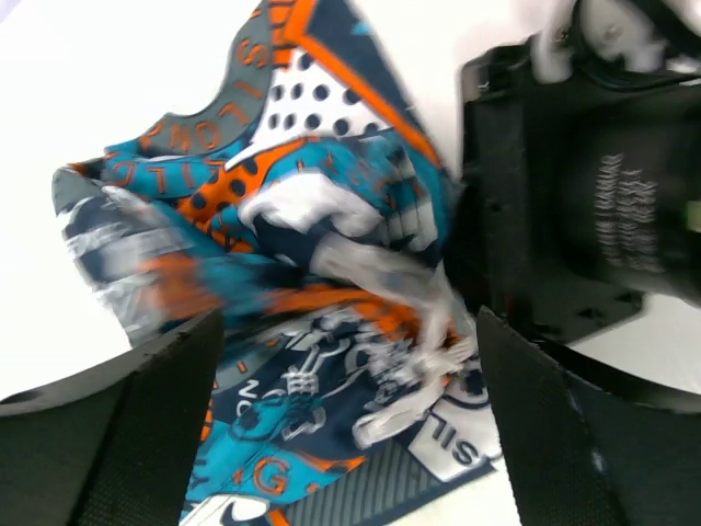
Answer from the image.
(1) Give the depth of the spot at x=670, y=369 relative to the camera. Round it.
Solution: 20 centimetres
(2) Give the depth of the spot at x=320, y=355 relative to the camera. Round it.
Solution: 22 centimetres
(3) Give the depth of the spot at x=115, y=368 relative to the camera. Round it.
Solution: 9 centimetres
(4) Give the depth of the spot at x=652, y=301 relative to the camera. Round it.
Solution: 21 centimetres
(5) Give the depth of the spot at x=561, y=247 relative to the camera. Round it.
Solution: 14 centimetres
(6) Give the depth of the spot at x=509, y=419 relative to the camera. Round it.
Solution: 12 centimetres
